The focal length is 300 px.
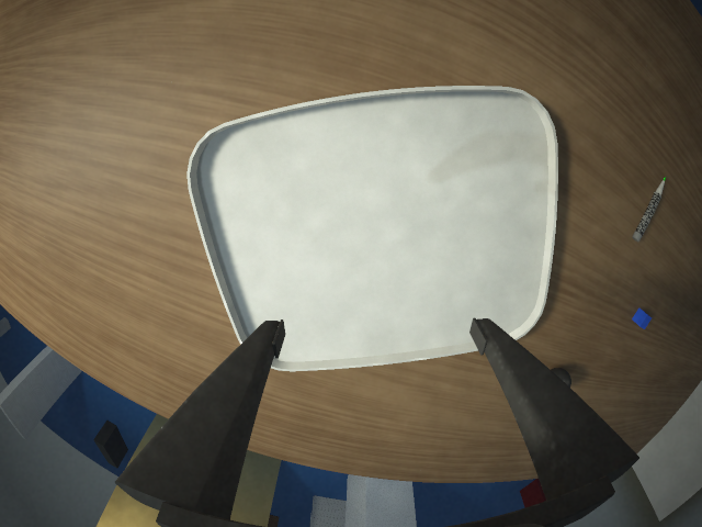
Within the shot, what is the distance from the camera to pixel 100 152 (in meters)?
0.208

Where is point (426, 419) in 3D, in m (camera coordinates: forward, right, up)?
(0.331, 0.095, -0.198)

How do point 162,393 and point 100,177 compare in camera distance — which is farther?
point 162,393

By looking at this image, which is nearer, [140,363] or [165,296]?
[165,296]

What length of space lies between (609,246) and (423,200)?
0.221 metres

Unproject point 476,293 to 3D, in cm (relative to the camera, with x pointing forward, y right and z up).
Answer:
(25.3, 11.5, -2.7)

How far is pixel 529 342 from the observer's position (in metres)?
0.279

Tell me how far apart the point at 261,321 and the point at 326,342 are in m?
0.066

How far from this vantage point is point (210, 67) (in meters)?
0.183

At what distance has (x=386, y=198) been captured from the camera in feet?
0.729

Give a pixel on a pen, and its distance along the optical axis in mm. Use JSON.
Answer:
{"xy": [648, 212], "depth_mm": 203}

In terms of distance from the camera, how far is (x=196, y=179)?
21.8 cm

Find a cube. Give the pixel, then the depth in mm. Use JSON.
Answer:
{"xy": [642, 318], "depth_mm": 250}

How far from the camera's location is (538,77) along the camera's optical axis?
176 mm

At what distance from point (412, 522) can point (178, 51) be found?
1.910 metres

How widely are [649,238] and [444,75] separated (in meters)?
0.308

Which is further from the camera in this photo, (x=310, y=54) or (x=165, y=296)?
(x=165, y=296)

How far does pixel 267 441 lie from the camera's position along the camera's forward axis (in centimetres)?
36.6

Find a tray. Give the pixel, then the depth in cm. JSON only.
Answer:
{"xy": [381, 221], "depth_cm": 23.0}

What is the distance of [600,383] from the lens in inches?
12.41
